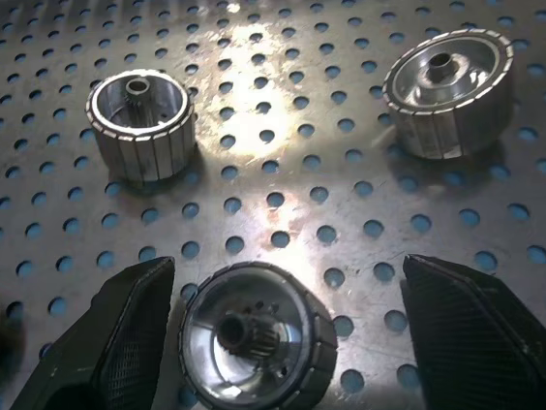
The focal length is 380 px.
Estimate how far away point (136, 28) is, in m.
0.196
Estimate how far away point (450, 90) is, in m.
0.116
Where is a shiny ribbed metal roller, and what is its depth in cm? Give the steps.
Pixel: (448, 87)
Endpoints: (448, 33), (448, 157)
Size in the image = 157 − 33 = 124 px
True size ≈ 4.1 cm
Distance = focal length × true size / size in the image = 380 × 4.1 / 124 = 12.6 cm
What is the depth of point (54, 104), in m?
0.176
